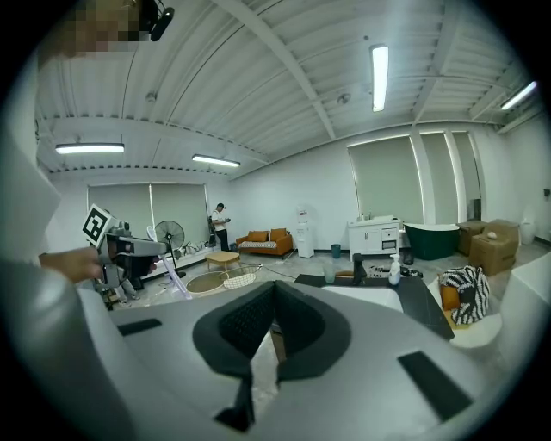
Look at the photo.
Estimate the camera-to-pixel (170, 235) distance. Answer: 2.64 metres
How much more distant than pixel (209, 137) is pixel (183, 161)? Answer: 0.73 metres
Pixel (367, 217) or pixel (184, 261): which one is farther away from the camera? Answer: pixel (184, 261)
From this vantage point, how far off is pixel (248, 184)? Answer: 4.24 metres
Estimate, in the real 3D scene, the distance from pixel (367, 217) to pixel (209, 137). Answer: 3.53 metres
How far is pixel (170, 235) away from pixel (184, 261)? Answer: 0.92 metres
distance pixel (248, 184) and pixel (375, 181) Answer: 3.63 metres
